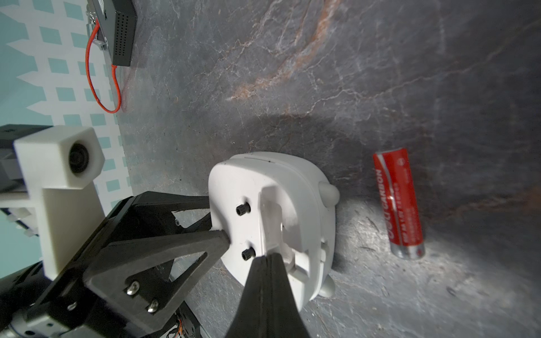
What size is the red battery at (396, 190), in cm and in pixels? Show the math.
Actual span ≈ 4.7 cm
Edge pixels: (389, 151), (409, 259)
Span in pixels = √((409 − 389)² + (259 − 151)²) = 110 px
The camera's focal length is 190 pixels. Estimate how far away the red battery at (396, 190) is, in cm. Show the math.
Depth = focal length × actual span / span in pixels = 190 × 4.7 / 110 = 8.1 cm
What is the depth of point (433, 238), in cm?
8.9
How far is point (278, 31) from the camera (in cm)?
12.4
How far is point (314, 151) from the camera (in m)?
0.123
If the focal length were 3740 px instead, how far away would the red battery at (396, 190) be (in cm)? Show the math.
Depth = focal length × actual span / span in pixels = 3740 × 4.7 / 110 = 159.8 cm
